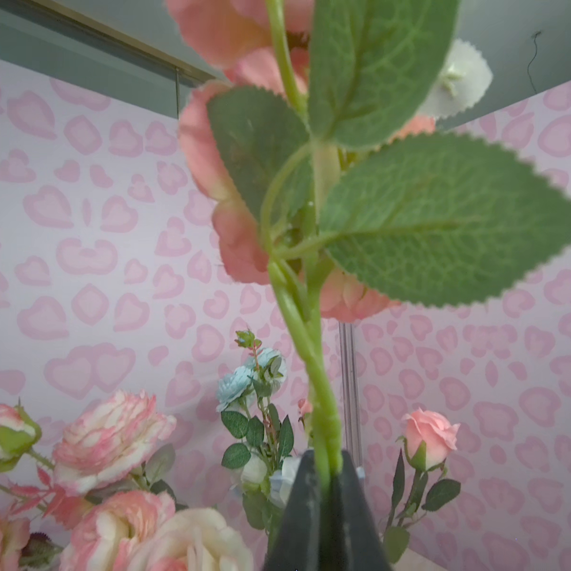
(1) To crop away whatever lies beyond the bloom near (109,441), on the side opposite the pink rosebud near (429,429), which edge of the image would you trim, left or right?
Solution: left
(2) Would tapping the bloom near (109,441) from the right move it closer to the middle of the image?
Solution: no
